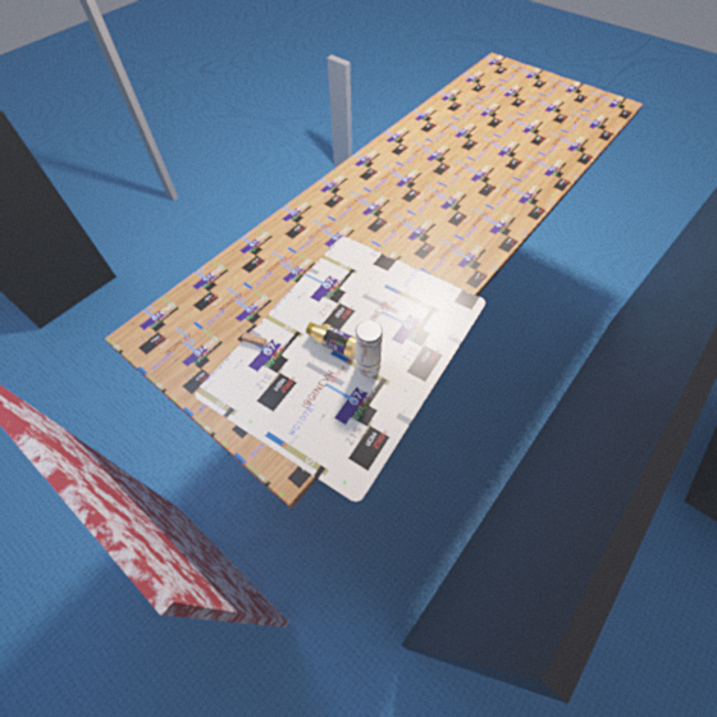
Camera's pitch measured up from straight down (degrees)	32
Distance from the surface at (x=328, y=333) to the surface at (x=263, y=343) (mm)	147
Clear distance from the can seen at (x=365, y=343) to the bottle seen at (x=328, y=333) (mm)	13
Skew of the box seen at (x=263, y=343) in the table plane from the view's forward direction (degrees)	71
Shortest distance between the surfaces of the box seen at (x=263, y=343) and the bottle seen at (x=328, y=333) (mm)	87
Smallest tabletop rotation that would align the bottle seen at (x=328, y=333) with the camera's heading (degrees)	61
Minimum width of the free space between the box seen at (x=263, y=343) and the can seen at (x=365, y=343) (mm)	206
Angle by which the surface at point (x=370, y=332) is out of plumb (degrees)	89
